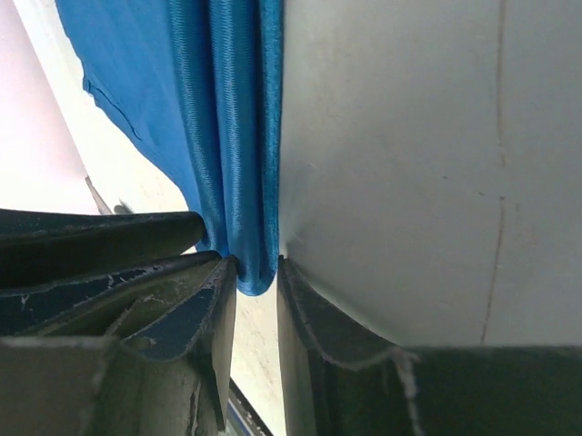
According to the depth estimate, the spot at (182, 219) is 15.0 cm from the camera.
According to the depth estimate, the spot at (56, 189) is 71.9 cm from the camera.
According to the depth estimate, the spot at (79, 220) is 12.9 cm from the camera.
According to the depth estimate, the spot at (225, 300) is 10.6 cm from the camera.
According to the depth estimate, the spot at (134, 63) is 19.1 cm from the camera.
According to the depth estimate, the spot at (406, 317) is 10.4 cm from the camera.
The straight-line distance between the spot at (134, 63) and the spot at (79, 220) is 10.1 cm.
